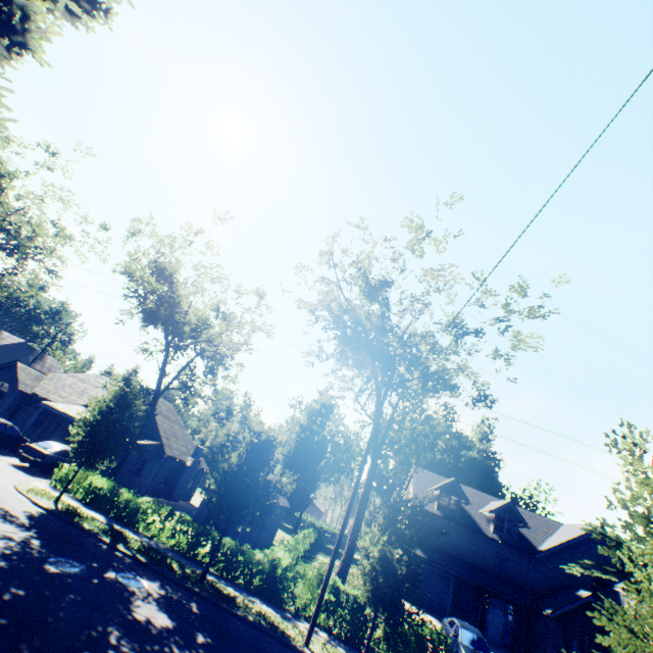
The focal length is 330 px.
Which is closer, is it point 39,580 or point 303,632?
point 39,580

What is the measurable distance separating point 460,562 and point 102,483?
27.8 metres

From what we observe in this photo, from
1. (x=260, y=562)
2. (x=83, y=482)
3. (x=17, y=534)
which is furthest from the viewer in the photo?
(x=83, y=482)

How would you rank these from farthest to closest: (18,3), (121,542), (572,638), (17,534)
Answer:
(572,638) > (121,542) > (17,534) > (18,3)

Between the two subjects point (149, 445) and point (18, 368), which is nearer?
point (149, 445)

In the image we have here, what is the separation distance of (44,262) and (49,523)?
27.3 m

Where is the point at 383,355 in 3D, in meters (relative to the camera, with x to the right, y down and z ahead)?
(3.44, 1.76, 19.81)

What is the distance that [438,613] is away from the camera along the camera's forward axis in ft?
85.8

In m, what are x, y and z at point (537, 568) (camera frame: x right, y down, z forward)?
(17.66, 20.31, 27.36)

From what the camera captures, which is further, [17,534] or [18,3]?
[17,534]

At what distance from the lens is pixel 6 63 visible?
7.72 metres

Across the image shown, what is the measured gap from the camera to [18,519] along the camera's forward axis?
1203cm

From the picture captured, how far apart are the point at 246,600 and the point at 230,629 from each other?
3202 millimetres

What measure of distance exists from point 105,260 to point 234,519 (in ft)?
96.9

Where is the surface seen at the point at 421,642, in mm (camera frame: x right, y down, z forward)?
(4164, 13782, 14250)

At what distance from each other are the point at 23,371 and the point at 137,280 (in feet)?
70.2

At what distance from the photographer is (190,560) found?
15.8 m

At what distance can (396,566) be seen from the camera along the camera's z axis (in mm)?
12453

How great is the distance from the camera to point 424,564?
27.7 m

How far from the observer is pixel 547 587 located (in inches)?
1053

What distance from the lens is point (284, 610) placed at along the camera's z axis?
1476cm

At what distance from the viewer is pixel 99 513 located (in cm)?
1662

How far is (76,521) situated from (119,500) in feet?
11.9
